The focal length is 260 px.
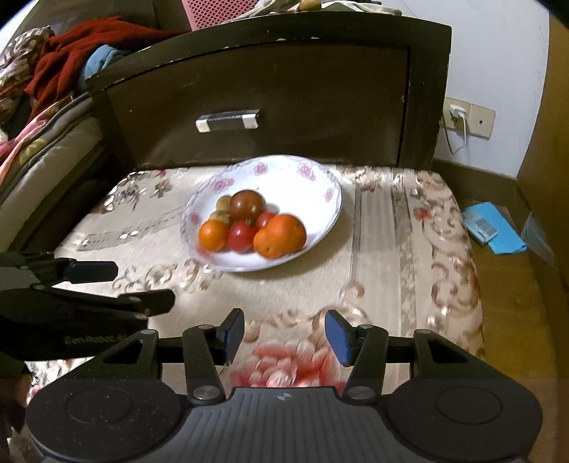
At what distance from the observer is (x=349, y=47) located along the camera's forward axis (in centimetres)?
21.7

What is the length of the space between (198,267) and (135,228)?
14.5cm

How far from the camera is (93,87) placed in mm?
295

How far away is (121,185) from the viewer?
16.40 inches

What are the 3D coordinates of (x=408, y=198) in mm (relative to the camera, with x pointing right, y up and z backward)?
(150, 65, -295)

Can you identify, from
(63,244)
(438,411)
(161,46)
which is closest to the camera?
(438,411)

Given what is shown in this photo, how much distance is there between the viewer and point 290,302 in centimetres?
23.7

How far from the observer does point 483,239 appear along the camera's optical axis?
0.561 meters

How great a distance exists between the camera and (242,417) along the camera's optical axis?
0.048m

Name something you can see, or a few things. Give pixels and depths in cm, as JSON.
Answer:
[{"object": "blue packet", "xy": [494, 231], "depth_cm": 58.4}, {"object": "white floral bowl", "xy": [331, 192], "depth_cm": 28.2}, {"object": "dark tomato", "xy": [247, 204], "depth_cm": 27.1}]

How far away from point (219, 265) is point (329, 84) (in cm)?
23.6

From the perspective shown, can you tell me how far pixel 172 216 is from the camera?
343 mm

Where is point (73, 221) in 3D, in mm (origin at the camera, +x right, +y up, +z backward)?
(-383, 54, -357)

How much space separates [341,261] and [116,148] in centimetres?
45.6

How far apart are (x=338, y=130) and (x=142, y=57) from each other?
0.300m

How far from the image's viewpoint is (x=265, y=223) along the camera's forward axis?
0.265 meters

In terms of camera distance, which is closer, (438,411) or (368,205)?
(438,411)

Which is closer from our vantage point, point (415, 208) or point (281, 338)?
point (281, 338)
